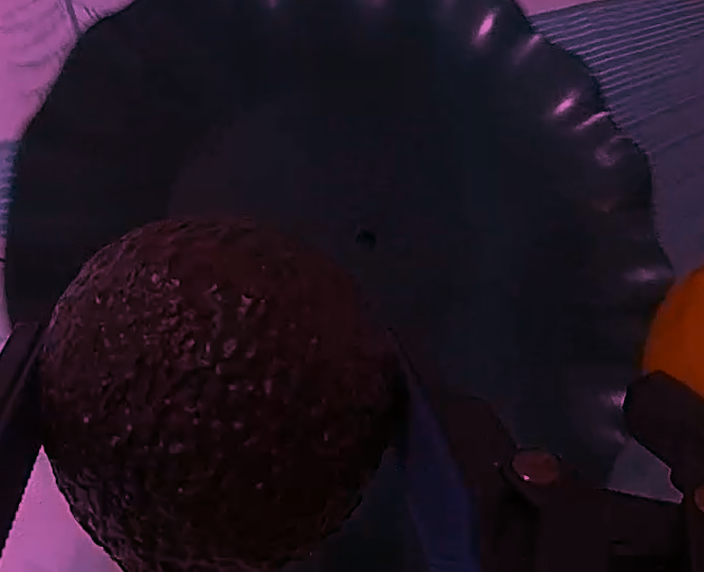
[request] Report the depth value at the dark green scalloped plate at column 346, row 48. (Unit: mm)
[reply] 239
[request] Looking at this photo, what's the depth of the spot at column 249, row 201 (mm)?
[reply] 215
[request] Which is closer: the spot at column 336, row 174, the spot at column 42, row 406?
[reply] spot at column 42, row 406
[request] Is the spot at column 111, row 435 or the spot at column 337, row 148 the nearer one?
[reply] spot at column 111, row 435
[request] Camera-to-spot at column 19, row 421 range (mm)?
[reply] 87
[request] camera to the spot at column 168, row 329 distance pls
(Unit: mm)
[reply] 83
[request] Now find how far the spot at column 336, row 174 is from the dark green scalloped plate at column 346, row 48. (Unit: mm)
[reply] 54
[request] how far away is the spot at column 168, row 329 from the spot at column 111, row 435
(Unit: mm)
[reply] 17
